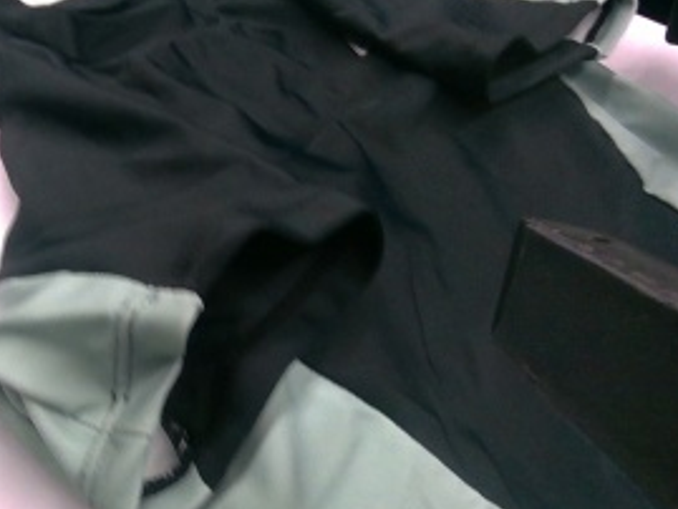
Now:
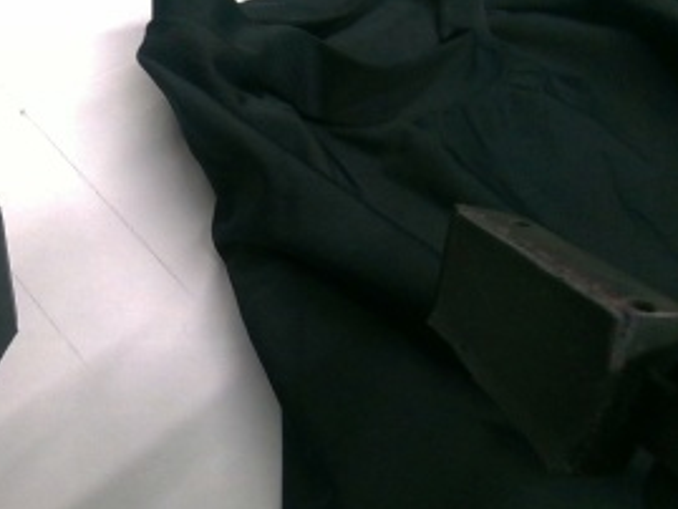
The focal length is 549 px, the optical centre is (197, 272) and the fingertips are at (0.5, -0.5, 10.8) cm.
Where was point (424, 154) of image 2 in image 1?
[140, 68]
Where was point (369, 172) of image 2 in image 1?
[107, 82]
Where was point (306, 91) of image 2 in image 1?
[64, 41]
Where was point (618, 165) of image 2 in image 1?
[281, 66]
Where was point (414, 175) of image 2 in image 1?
[135, 81]
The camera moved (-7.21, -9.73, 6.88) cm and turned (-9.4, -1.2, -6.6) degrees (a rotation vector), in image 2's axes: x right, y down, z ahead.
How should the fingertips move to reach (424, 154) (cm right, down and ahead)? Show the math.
In image 1: (140, 68)
Lens distortion: small
Without the rotation = (140, 68) rotated by (9.4, 1.2, 6.6) degrees = (179, -47)
Shift in x = 179 - 424 = -245 px
Pixels from centre = 179 - 197 = -18 px
Depth = (focal length * move right - pixels from centre * move ahead) / shift = (549 * (-7.21) - (-18) * 6.88) / (-245) = (-3958.29 - (-123.84)) / (-245) = -3834.45 / (-245) = 15.7 cm
Right of the camera = (x - centre x) * depth / focal length = (424 - 197) * 15.7 / 549 = 6.5 cm
Down from the camera = (y - centre y) * depth / focal length = (154 - 272) * 15.7 / 549 = -3.4 cm
From the fingertips = (right, down, depth) - fingertips = (6.5, -3.4, 15.7) - (0.5, -0.5, 10.8) = (6.0, -2.9, 4.9) cm
Between the fingers? no
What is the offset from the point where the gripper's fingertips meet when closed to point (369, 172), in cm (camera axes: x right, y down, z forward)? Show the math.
In image 1: (107, 82)
Lens distortion: small
Without the rotation = (107, 82) rotated by (9.4, 1.2, 6.6) degrees = (142, -34)
Shift in x = 142 - 369 = -227 px
Pixels from centre = 142 - 197 = -55 px
Depth = (focal length * move right - pixels from centre * move ahead) / shift = (549 * (-7.21) - (-55) * 6.88) / (-227) = (-3958.29 - (-378.4)) / (-227) = -3579.89 / (-227) = 15.8 cm
Right of the camera = (x - centre x) * depth / focal length = (369 - 197) * 15.8 / 549 = 5.0 cm
Down from the camera = (y - centre y) * depth / focal length = (172 - 272) * 15.8 / 549 = -2.9 cm
From the fingertips = (right, down, depth) - fingertips = (5.0, -2.9, 15.8) - (0.5, -0.5, 10.8) = (4.5, -2.4, 5.0) cm
Between the fingers? no
